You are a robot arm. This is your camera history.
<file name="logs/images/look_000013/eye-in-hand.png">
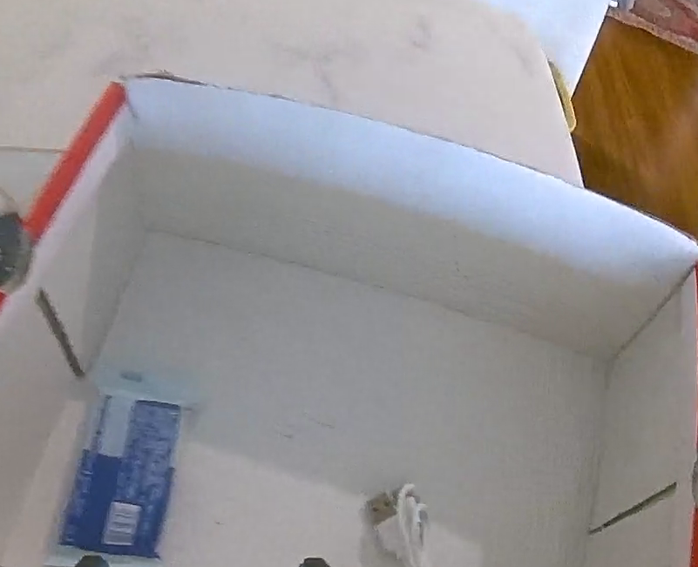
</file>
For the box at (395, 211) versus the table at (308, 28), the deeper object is the table.
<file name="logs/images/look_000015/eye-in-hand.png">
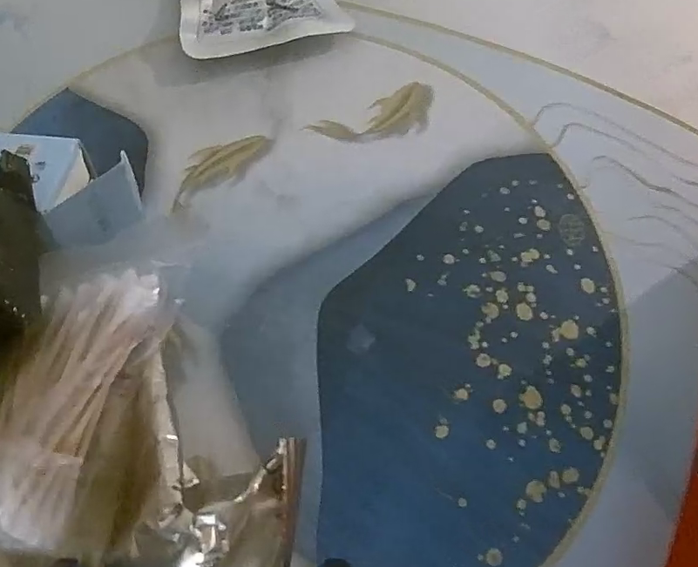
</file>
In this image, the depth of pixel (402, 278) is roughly 7 inches.
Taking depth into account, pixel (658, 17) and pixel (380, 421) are 8 inches apart.
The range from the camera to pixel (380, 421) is 7 inches.
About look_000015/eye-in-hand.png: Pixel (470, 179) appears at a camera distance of 8 inches.
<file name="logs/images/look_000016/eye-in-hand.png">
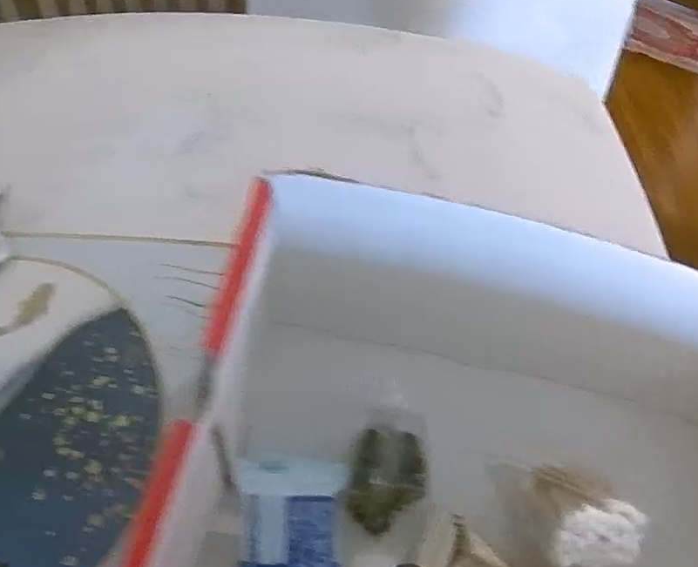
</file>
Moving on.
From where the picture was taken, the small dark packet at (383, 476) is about 10 inches away.
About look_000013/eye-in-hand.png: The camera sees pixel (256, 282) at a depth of 12 inches.
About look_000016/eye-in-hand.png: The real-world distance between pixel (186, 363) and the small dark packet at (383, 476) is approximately 4 inches.
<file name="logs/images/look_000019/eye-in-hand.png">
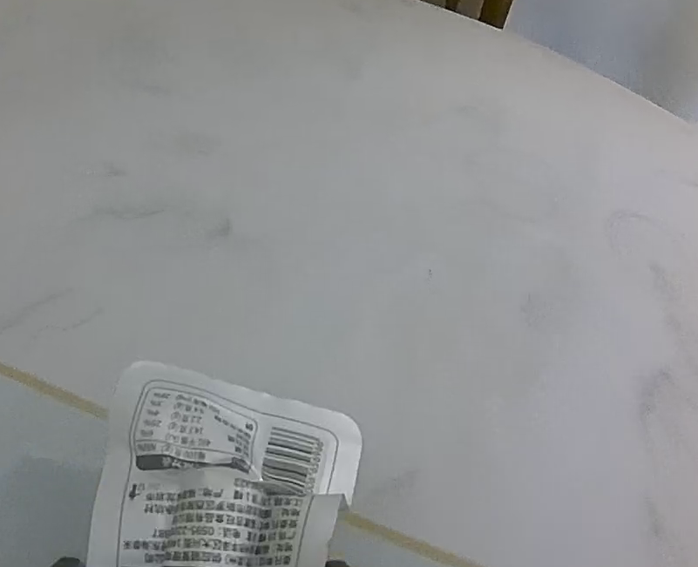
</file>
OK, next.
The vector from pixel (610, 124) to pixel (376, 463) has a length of 10 inches.
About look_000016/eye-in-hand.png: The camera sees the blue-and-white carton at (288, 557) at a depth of 9 inches.
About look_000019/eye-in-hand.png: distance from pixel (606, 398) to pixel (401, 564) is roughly 5 inches
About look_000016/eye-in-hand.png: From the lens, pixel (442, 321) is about 11 inches away.
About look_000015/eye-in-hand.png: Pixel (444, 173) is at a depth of 8 inches.
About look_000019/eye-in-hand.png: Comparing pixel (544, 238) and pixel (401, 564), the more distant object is pixel (544, 238).
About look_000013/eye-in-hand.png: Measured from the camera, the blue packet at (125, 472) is 10 inches away.
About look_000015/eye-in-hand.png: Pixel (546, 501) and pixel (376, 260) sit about 3 inches from each other.
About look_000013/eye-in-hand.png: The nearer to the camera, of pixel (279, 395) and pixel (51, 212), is pixel (51, 212).
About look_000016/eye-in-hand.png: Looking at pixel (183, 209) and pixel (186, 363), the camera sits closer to pixel (186, 363).
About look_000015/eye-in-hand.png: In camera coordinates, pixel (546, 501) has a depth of 6 inches.
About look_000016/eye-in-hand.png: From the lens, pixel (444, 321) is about 11 inches away.
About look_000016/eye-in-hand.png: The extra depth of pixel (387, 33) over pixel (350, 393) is 7 inches.
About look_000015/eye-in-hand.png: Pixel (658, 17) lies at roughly 9 inches from the camera.
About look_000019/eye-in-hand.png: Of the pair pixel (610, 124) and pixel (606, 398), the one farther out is pixel (610, 124).
